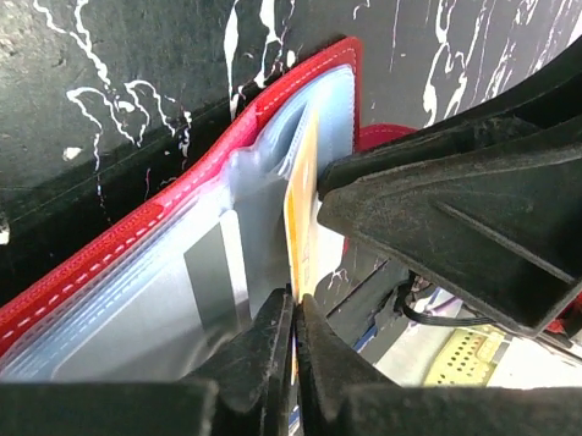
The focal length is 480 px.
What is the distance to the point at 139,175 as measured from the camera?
11.5 cm

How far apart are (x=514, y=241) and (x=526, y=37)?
28.5cm

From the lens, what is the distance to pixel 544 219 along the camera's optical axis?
14.3 centimetres

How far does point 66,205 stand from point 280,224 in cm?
6.7

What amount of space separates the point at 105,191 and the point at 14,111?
0.089ft

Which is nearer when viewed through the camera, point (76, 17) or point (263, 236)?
point (76, 17)

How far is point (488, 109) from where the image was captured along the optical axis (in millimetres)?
163

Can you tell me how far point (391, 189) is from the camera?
14.5cm

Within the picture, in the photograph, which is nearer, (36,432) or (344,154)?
(36,432)

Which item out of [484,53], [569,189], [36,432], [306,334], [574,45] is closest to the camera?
[36,432]

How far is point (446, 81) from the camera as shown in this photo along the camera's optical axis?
0.855 ft

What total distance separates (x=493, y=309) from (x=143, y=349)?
10.7cm

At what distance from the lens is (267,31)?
130 mm

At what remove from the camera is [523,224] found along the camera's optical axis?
145 millimetres

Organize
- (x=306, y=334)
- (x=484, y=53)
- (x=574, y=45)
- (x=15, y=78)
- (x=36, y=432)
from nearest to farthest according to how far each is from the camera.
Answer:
1. (x=36, y=432)
2. (x=15, y=78)
3. (x=306, y=334)
4. (x=574, y=45)
5. (x=484, y=53)

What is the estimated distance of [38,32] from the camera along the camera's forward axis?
0.08m

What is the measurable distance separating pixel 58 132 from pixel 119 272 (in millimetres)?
33

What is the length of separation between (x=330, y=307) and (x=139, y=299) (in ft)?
0.52

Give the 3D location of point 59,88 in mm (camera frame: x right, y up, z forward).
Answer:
(-43, 24, 91)

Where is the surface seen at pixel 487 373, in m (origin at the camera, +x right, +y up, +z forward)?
(0.297, -0.235, 0.706)

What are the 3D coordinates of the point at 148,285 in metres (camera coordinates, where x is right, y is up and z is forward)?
(-0.034, -0.016, 0.115)

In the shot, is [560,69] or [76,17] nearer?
[76,17]

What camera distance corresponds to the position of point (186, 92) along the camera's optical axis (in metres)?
0.12
